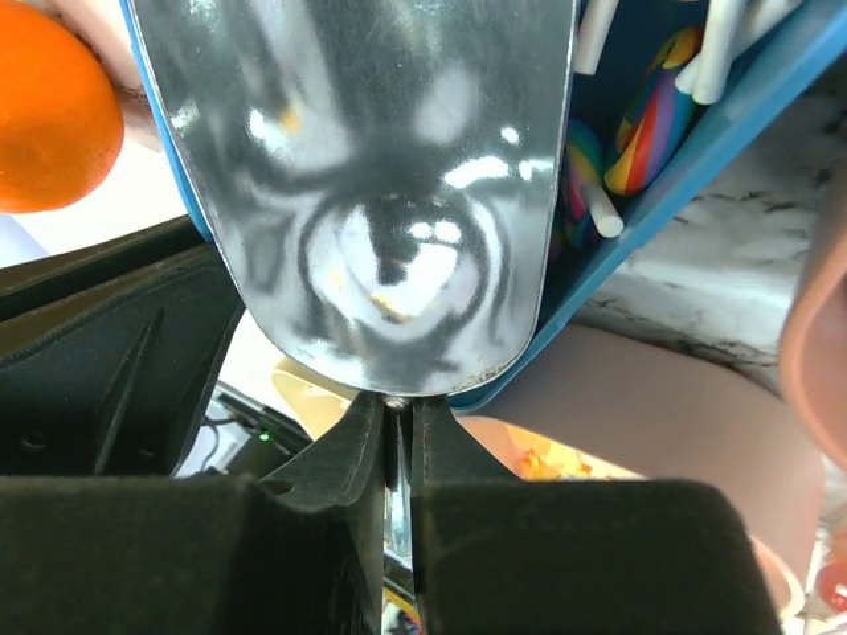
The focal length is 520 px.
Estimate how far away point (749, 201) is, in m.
0.104
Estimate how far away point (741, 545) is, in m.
0.033
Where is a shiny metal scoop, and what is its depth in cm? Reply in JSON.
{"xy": [368, 144], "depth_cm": 7.7}
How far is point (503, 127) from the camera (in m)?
0.075
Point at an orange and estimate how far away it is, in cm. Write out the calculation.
Pixel: (60, 109)
Opposite edges: (62, 27), (62, 207)
Size in pixels = 207 − 27 = 180 px
True size ≈ 6.4 cm
Distance from the camera = focal length × true size ÷ size in pixels = 520 × 6.4 ÷ 180 = 18.5 cm
